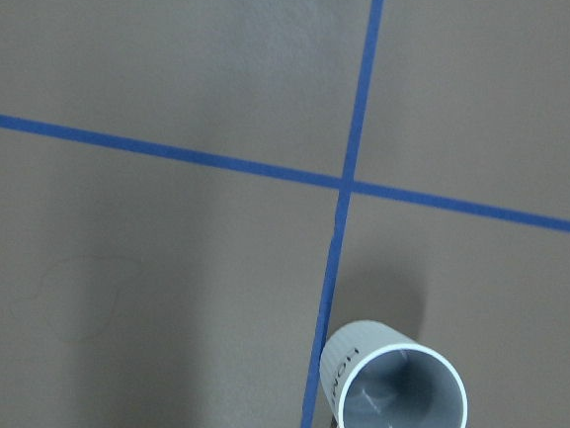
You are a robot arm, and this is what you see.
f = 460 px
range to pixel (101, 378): 14.3 inches.
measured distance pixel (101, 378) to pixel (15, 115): 8.6 inches.
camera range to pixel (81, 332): 14.2 inches.
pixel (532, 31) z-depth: 15.5 inches.
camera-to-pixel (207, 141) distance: 14.6 inches.
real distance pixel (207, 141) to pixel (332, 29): 5.5 inches.
